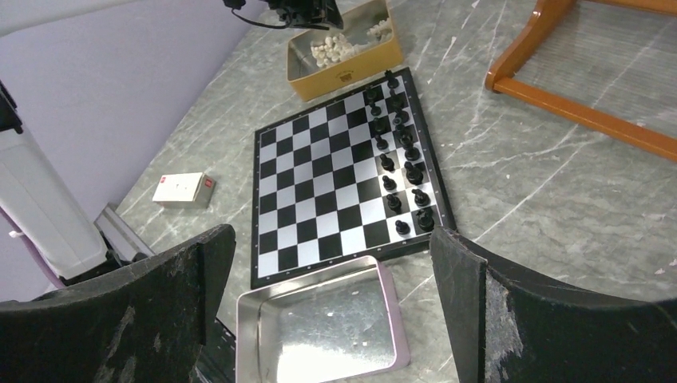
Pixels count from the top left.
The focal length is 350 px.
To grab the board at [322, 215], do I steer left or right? left
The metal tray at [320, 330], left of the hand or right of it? left
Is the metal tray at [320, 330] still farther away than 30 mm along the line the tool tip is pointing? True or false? true
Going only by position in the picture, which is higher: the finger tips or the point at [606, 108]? the point at [606, 108]
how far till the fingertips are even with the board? 196 mm
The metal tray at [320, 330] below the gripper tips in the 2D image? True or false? true
